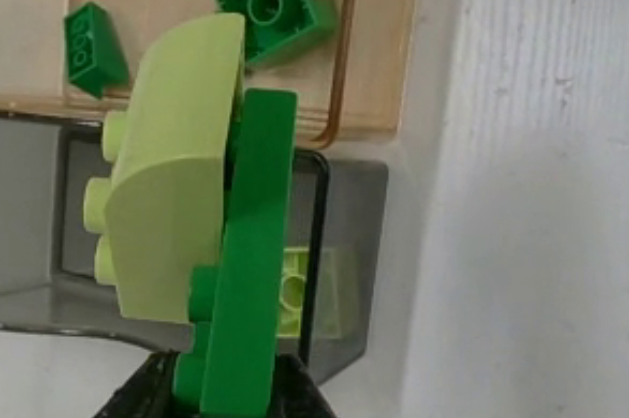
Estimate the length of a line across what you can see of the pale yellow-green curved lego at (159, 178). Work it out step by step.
Real size ~ 5.1 cm
Opposite edges: (141, 317), (181, 24)
Apparent size = sqrt((181 - 141)**2 + (317 - 24)**2) = 296 px
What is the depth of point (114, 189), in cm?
12.8
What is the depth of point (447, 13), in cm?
28.0
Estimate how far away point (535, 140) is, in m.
0.27
